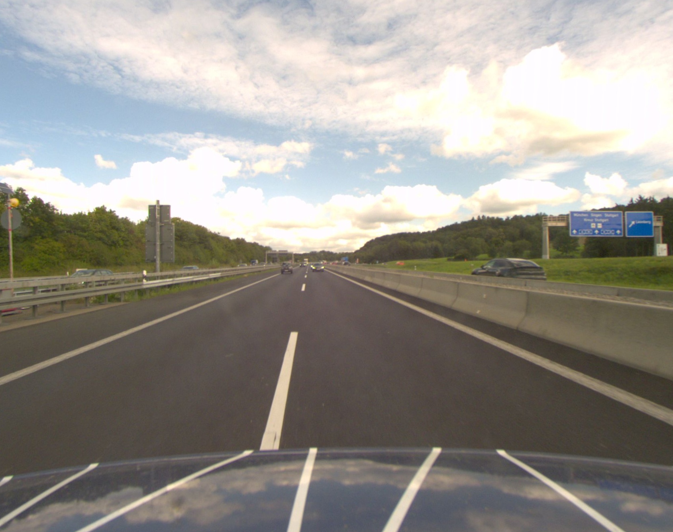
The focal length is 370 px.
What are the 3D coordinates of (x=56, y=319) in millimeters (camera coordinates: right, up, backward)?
(-9225, -1752, -11379)

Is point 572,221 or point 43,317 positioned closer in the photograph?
point 43,317

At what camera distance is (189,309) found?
44.2ft

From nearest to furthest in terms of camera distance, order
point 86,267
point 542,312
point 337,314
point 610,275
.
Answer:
point 542,312 < point 337,314 < point 610,275 < point 86,267

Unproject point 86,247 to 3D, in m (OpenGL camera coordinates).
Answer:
(-41.10, 3.03, -57.15)

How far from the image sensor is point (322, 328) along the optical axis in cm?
909

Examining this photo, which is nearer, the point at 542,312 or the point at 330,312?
the point at 542,312

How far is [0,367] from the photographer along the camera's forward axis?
5973mm

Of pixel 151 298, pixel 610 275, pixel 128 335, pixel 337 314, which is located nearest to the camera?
pixel 128 335

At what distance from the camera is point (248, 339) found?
7.92 metres

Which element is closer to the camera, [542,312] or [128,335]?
[542,312]

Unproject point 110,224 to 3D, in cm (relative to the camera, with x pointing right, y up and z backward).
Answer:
(-4301, 789, -6634)

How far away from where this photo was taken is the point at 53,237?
52045 millimetres

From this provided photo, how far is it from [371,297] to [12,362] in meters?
12.5

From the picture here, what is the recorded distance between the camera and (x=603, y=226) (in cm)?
6098

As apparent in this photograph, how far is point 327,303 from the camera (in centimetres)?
1475

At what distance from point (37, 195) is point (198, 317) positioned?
55018 mm

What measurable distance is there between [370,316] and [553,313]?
4964 millimetres

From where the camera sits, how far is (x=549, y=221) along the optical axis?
6012cm

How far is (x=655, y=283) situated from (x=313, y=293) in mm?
23401

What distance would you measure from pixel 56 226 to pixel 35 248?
6.91 meters

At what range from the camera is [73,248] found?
55439 mm

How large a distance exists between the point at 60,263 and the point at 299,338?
60.4 meters
